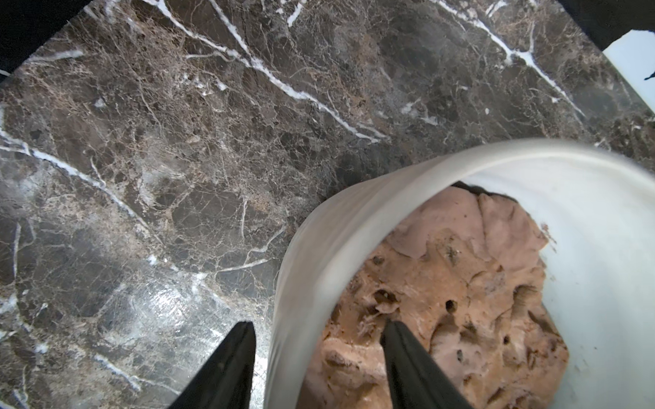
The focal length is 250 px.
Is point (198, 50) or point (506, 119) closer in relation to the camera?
point (198, 50)

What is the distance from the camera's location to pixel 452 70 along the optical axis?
278 mm

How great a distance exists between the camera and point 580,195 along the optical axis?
116mm

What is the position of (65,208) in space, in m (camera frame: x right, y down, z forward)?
(-0.226, 0.003, 0.205)

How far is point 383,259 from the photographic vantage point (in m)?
0.144

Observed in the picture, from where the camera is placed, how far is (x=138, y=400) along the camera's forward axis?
0.217 meters

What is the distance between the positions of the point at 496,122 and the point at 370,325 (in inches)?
10.78

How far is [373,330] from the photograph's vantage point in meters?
0.137

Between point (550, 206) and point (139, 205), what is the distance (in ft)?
0.990

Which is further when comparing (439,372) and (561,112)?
(561,112)

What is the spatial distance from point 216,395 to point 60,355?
24.9 cm

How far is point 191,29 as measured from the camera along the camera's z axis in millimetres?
224

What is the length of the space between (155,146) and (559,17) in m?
0.485

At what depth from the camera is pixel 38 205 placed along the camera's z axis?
201mm

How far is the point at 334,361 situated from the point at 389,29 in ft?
0.965

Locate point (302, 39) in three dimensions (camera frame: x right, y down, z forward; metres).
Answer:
(-0.026, -0.159, 0.245)

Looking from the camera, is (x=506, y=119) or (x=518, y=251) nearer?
(x=518, y=251)

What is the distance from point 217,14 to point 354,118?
163 millimetres

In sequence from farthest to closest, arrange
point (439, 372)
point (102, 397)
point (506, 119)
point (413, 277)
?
point (506, 119)
point (102, 397)
point (413, 277)
point (439, 372)

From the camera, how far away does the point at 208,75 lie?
228mm

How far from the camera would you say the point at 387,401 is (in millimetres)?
137

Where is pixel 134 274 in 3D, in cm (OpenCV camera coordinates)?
(-17.1, 5.8, 21.6)

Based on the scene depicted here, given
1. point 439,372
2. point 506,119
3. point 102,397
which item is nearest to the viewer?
point 439,372
